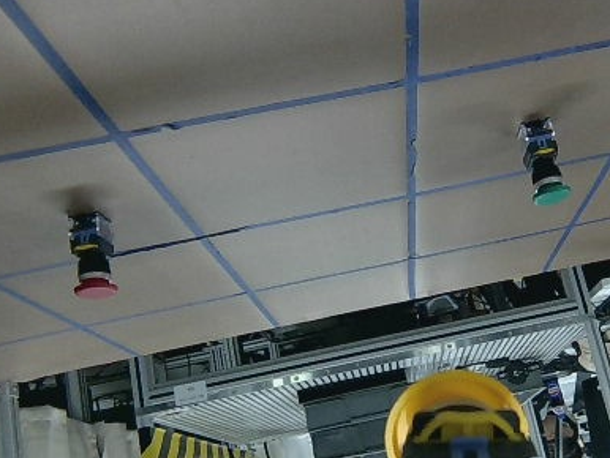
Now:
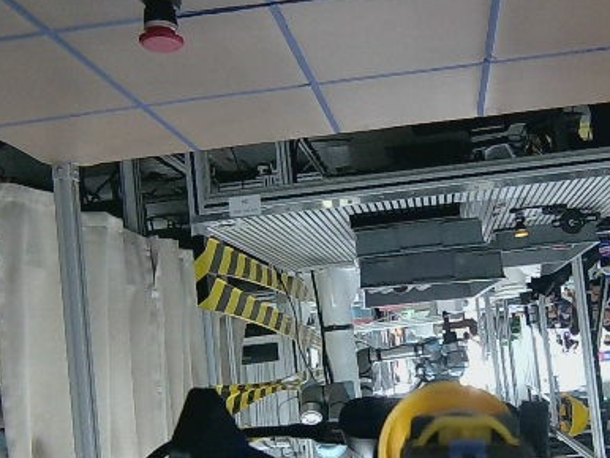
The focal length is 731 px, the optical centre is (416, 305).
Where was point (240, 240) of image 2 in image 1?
[189, 424]
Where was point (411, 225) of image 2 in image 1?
[359, 394]
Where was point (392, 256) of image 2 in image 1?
[343, 427]
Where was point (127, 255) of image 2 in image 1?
[71, 445]
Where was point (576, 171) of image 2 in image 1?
[512, 329]
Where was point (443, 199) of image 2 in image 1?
[388, 367]
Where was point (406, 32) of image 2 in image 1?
[332, 244]
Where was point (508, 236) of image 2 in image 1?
hidden
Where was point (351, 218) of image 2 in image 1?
[299, 393]
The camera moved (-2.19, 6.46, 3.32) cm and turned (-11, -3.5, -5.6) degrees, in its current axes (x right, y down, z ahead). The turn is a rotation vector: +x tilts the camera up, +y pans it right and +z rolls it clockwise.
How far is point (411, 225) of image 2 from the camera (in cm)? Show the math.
Match in image 1: (359, 394)
Lens distortion: small
Without the rotation = (359, 394) rotated by (11, 3.5, 5.6) degrees = (402, 249)
Parallax in y = 249 - 225 = 24 px
Pixels from centre = 249 - 305 = -56 px
Depth = (focal length × move down - pixels from centre × move ahead) / parallax = (731 × 6.46 - (-56) × 3.32) / 24 = (4722.26 - (-185.92)) / 24 = 4908.18 / 24 = 204.5 cm
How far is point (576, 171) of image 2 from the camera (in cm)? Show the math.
Match in image 1: (512, 329)
Lens distortion: small
Without the rotation = (512, 329) rotated by (11, 3.5, 5.6) degrees = (563, 199)
Parallax in y = 199 - 171 = 28 px
Pixels from centre = 199 - 305 = -106 px
Depth = (focal length × move down - pixels from centre × move ahead) / parallax = (731 × 6.46 - (-106) × 3.32) / 28 = (4722.26 - (-351.92)) / 28 = 5074.18 / 28 = 181.2 cm
